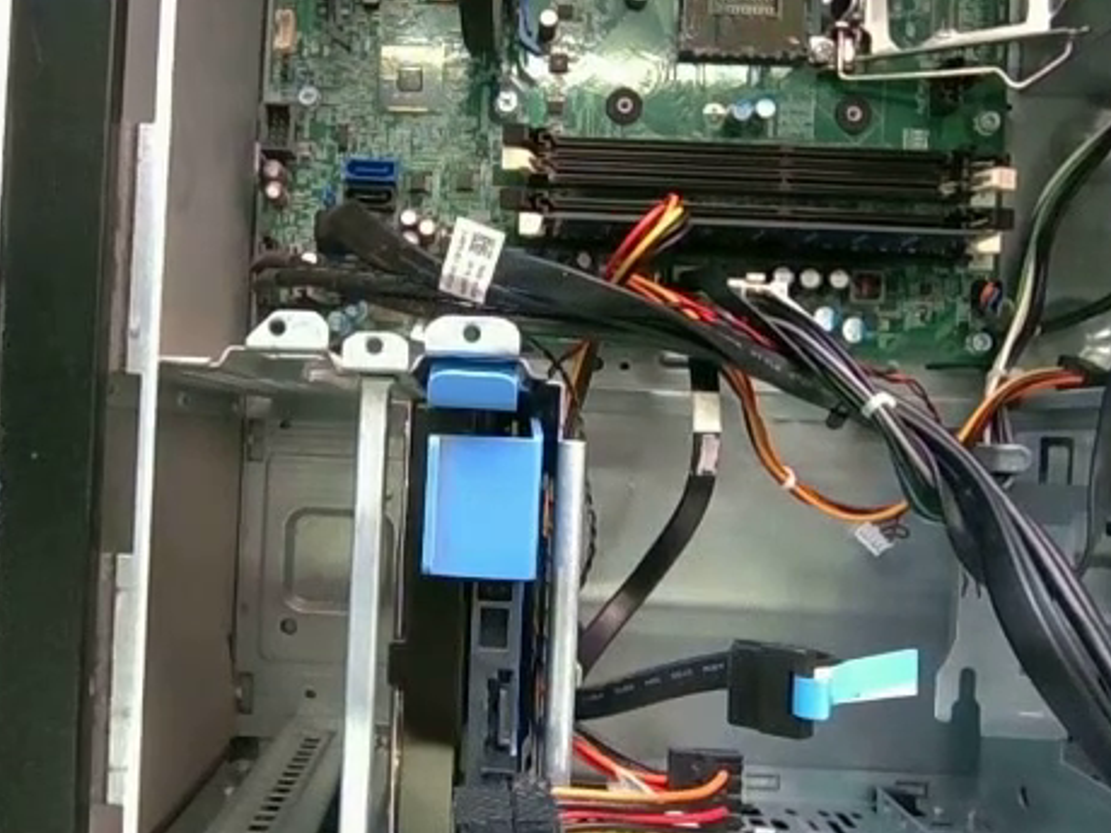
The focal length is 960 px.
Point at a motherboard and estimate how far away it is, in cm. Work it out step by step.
Pixel: (534, 42)
Edge pixels: (264, 107), (1008, 107)
Apparent span = 1008 - 264 = 744 px
True span: about 24.2 cm
Depth = focal length * true span / apparent span = 960 * 24.2 / 744 = 31.2 cm
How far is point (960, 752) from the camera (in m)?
0.33
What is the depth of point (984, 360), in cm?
31.0
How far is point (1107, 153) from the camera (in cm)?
30.0
